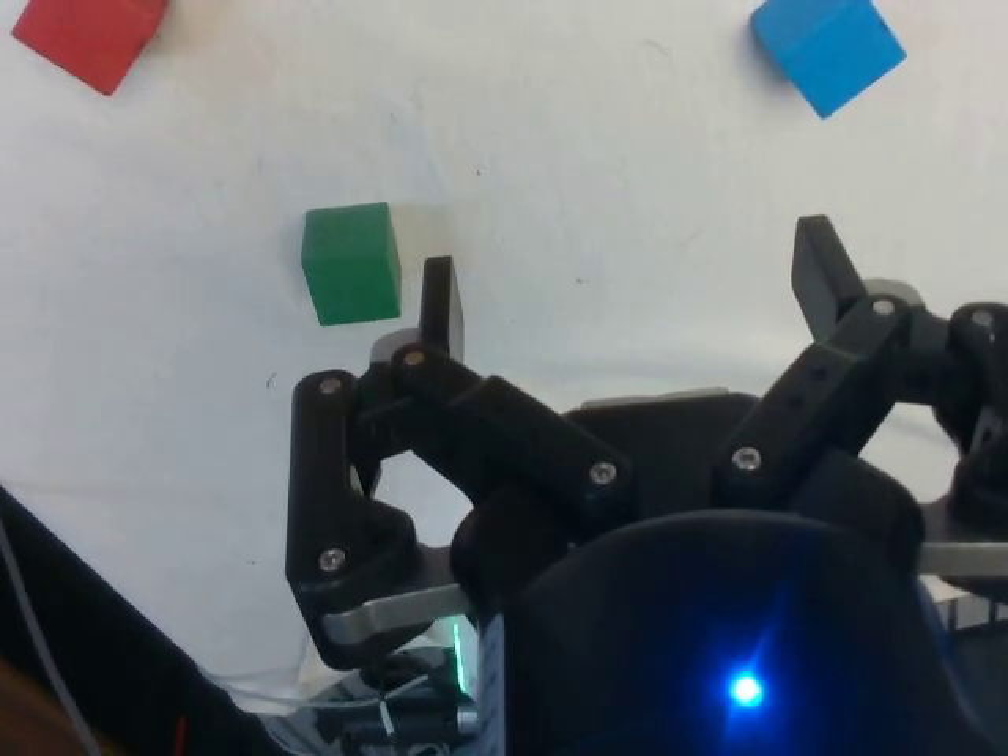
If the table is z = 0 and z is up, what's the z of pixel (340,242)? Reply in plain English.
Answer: Its height is 3.5 cm.
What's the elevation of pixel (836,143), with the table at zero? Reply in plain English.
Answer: Its height is 0.0 cm.
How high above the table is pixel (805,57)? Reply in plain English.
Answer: It's 5.1 cm up.
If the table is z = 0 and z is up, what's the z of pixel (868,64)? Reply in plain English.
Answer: It's 5.0 cm up.
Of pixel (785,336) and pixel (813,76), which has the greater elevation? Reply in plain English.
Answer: It's pixel (813,76).
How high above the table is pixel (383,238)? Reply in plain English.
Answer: It's 3.5 cm up.
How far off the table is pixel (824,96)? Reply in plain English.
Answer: Its height is 5.0 cm.
